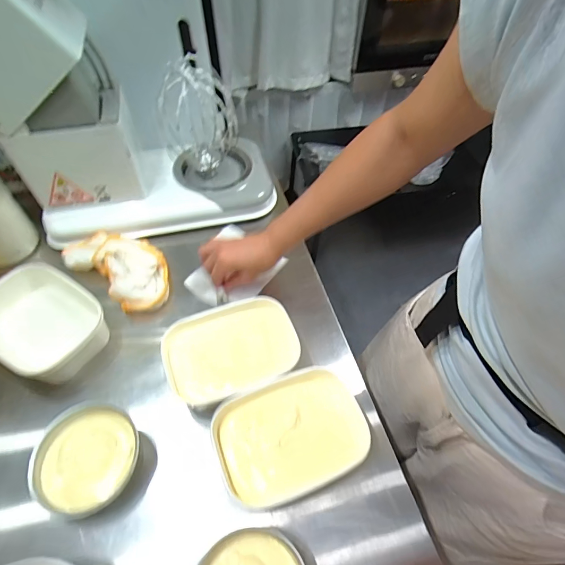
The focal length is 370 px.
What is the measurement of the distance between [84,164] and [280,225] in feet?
1.034

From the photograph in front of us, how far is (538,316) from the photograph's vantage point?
0.745ft

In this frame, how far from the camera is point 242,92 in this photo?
1558 millimetres

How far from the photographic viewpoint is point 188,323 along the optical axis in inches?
19.18

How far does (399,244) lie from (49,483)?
4.739 ft

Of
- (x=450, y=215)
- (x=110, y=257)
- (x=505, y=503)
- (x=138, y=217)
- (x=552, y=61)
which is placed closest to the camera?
(x=552, y=61)

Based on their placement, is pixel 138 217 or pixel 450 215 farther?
pixel 450 215

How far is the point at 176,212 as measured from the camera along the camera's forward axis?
2.053 feet

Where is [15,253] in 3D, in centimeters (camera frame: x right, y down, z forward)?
(-44.0, -4.8, 60.4)

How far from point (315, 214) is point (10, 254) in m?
0.506

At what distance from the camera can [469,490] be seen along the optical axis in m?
0.406

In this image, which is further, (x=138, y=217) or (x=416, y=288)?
(x=416, y=288)

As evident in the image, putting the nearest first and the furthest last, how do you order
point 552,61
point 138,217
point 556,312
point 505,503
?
1. point 552,61
2. point 556,312
3. point 505,503
4. point 138,217

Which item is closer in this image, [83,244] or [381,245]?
[83,244]

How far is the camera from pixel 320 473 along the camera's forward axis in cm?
38.7

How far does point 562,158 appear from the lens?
19.8 centimetres

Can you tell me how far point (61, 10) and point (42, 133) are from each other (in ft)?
0.500

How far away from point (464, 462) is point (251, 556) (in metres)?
0.236

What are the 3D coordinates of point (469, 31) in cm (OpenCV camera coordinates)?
(11.9, -16.0, 23.4)

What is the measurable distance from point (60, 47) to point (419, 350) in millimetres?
561

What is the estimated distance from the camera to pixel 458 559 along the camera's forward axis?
50.0cm

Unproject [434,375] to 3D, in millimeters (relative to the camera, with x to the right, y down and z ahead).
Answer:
(163, 100, 394)

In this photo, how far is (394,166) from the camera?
1.333 ft
